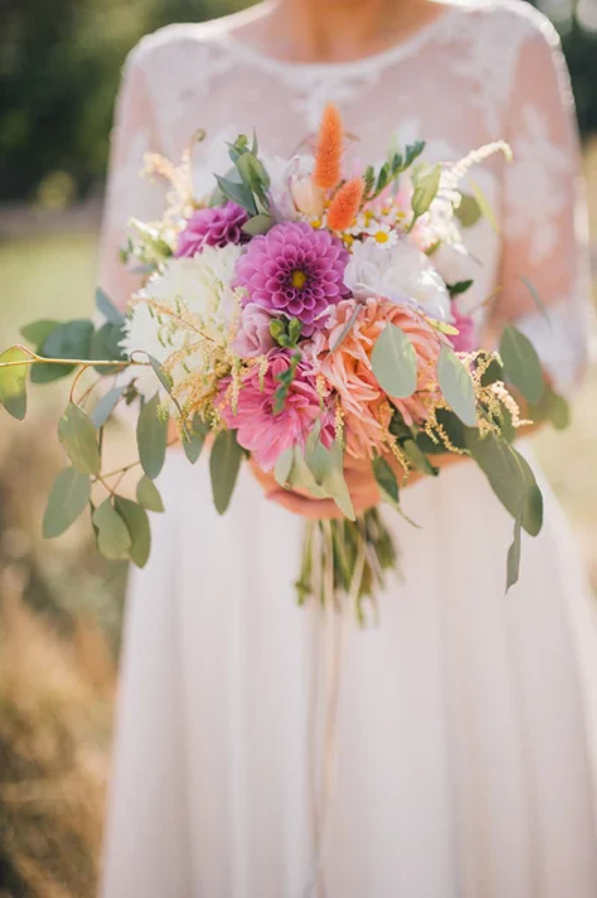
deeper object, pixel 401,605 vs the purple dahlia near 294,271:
pixel 401,605
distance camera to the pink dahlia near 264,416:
106 centimetres
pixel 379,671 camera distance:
145 centimetres
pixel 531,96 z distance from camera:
141 centimetres
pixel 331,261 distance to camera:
105 centimetres
